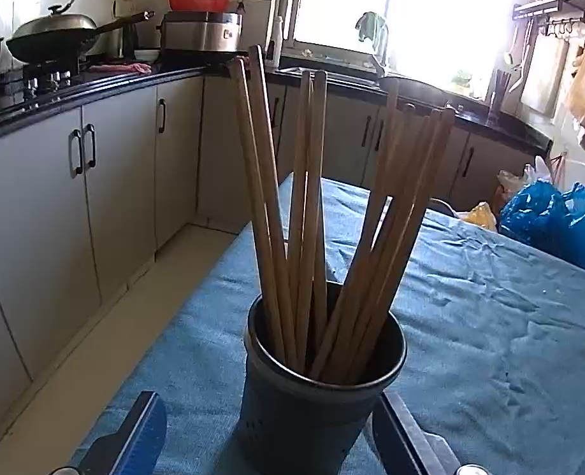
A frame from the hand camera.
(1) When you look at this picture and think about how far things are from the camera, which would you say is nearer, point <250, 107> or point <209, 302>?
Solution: point <250, 107>
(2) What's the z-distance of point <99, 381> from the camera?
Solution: ~39.9 inches
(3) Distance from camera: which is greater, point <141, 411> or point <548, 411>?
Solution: point <548, 411>
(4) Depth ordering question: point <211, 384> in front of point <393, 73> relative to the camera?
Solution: yes
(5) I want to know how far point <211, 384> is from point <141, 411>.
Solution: ~7.0 inches
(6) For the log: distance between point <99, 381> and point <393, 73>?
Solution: ~69.1 inches
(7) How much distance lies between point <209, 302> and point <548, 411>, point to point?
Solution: ~13.4 inches
